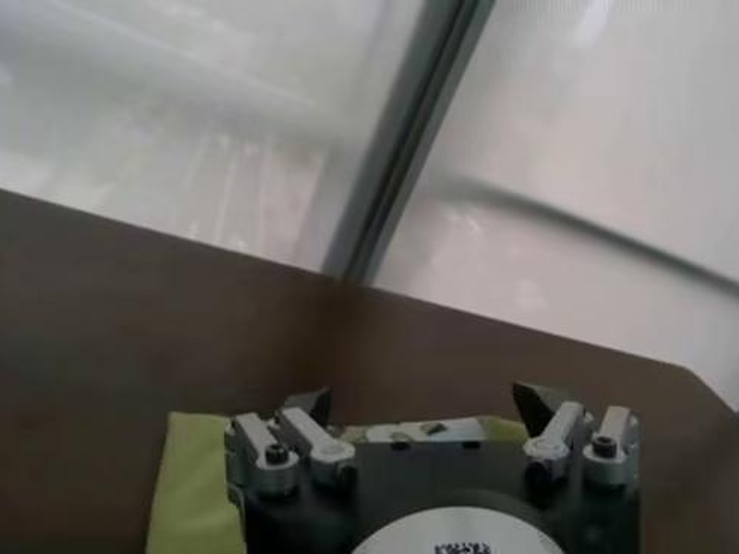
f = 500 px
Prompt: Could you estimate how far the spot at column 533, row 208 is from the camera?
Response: approximately 85.5 centimetres

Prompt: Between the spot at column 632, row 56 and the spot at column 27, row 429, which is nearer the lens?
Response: the spot at column 27, row 429

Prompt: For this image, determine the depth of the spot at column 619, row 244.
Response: approximately 90.1 centimetres

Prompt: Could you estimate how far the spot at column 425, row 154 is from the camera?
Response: approximately 78.3 centimetres

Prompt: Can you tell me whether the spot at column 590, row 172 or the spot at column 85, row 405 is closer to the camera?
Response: the spot at column 85, row 405

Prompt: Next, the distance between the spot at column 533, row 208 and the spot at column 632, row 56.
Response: approximately 27.9 centimetres

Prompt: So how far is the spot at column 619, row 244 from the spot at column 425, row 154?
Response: approximately 42.3 centimetres

